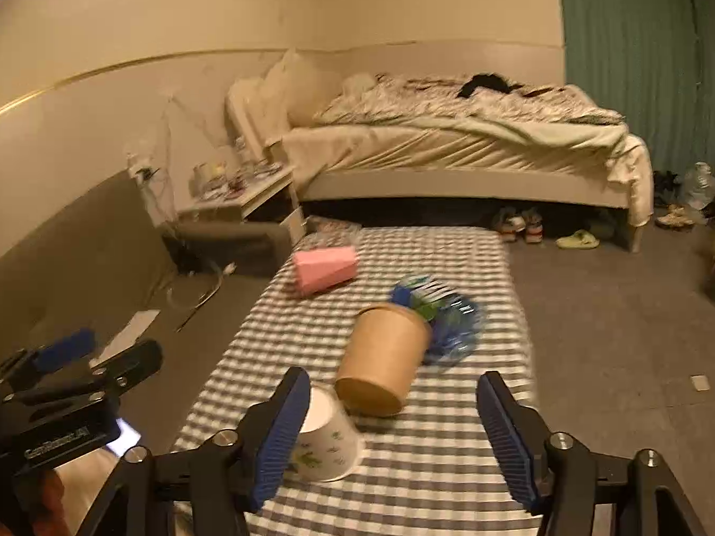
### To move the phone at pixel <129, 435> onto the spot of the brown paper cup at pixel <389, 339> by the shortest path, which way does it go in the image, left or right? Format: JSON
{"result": "right"}

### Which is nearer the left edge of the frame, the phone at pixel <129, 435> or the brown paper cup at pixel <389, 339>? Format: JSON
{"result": "the phone"}

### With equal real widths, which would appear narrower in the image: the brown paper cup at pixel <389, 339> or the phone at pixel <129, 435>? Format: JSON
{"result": "the phone"}

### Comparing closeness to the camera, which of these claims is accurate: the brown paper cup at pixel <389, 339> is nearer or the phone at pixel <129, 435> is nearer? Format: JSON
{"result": "the brown paper cup is nearer"}

